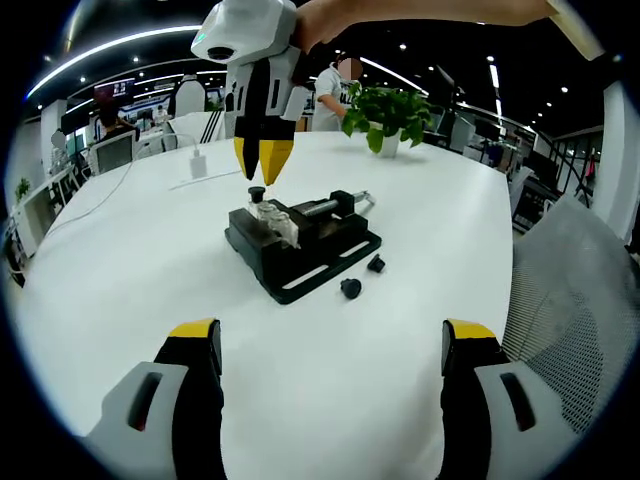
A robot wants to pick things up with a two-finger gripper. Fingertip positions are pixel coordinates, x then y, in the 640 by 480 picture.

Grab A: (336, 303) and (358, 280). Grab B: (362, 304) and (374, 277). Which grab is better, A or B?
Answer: A

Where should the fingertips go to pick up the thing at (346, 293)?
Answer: [[330, 310], [362, 274]]

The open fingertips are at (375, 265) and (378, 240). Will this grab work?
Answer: No

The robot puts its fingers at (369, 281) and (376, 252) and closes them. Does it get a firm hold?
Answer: Yes

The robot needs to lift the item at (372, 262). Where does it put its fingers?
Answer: [[363, 278], [385, 256]]

